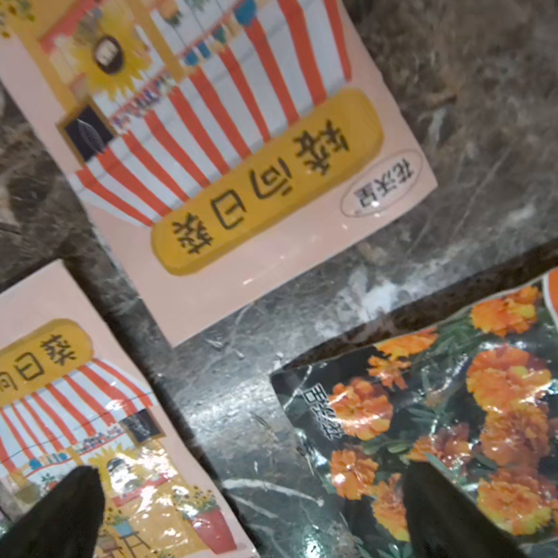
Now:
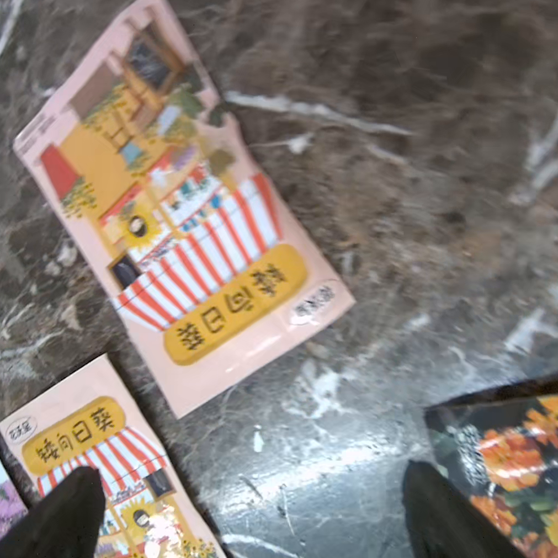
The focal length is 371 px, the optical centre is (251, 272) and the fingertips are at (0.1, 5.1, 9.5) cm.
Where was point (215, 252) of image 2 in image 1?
[238, 103]
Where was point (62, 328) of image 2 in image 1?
out of view
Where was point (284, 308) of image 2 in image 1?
[339, 192]
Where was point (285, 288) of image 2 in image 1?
[343, 162]
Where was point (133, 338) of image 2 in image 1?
[103, 236]
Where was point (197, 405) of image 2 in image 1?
[198, 330]
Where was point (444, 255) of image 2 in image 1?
out of view
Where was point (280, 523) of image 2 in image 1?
[297, 464]
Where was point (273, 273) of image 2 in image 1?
[329, 137]
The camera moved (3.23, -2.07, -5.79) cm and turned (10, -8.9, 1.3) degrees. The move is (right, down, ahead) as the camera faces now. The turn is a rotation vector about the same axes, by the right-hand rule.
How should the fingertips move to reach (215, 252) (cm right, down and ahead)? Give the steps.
In image 1: (238, 103)
Lens distortion: small
Corrected for the turn = (238, 103) rotated by (-10, 8.9, -1.3) degrees = (292, 175)
Disparity in x = 292 - 215 = 77 px
Pixels from centre = 292 - 251 = 41 px
Depth = (focal length * move right - pixels from centre * move ahead) / disparity = (371 * 3.23 - 41 * (-5.79)) / 77 = (1198.33 - (-237.39)) / 77 = 1435.72 / 77 = 18.6 cm
Right of the camera = (x - centre x) * depth / focal length = (215 - 251) * 18.6 / 371 = -1.8 cm
Down from the camera = (y - centre y) * depth / focal length = (252 - 272) * 18.6 / 371 = -1.0 cm
Offset = (right, down, depth) - fingertips = (-1.8, -1.0, 18.6) - (0.1, 5.1, 9.5) = (-1.9, -6.1, 9.1) cm
Would the fingertips close on that exact spot? no
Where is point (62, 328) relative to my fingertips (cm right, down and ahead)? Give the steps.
In image 1: out of view, so can't triangulate
Estimated depth ≈ 22.6 cm
Right of the camera ≈ -11.5 cm
Down from the camera ≈ 3.1 cm
Offset = (right, down, depth) - fingertips = (-11.5, 3.1, 22.6) - (0.1, 5.1, 9.5) = (-11.6, -2.0, 13.1) cm
Would the fingertips close on that exact spot? no
